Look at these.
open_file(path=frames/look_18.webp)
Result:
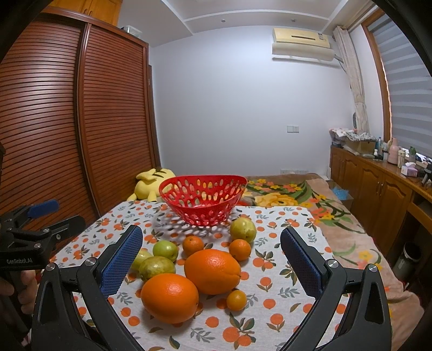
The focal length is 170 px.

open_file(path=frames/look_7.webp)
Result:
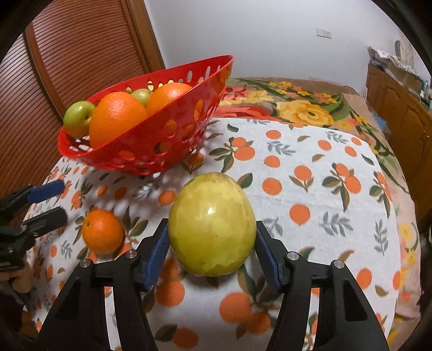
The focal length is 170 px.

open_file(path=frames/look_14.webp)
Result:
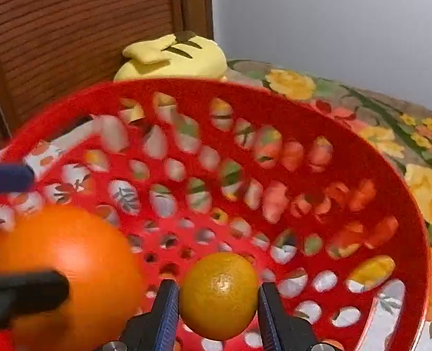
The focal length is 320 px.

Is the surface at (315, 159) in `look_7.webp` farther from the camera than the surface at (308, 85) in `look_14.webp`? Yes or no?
No

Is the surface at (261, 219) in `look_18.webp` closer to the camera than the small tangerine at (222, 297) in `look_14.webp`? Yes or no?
No

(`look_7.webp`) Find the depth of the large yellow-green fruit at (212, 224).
Approx. 0.3 ft

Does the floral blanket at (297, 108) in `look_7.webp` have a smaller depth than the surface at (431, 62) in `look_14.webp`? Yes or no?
Yes

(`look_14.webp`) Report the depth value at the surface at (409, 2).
Approx. 4.4 ft

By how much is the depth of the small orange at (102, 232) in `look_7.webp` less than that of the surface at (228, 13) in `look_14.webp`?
6.3 ft

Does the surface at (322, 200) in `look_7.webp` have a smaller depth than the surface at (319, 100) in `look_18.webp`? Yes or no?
Yes

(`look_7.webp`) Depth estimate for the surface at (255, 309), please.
Approx. 0.3 ft

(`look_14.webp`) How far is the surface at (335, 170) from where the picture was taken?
Approx. 0.6 ft

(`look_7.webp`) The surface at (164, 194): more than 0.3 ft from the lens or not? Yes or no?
Yes

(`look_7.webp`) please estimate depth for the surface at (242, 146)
Approx. 0.7 ft

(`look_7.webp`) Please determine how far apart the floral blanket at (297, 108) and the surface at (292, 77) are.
Approx. 4.0 ft

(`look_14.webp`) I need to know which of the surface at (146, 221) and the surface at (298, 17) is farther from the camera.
The surface at (298, 17)

